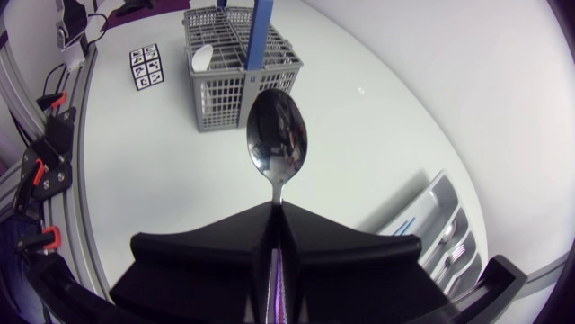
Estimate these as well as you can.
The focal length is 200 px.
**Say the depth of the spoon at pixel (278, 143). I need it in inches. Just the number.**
4.0

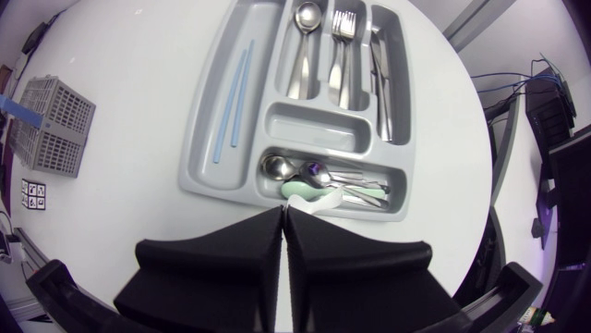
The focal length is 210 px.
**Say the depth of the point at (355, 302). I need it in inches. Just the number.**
1.4

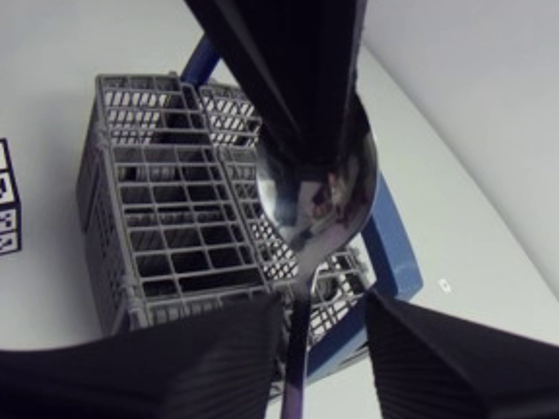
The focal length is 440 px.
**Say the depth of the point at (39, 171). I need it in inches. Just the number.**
13.5

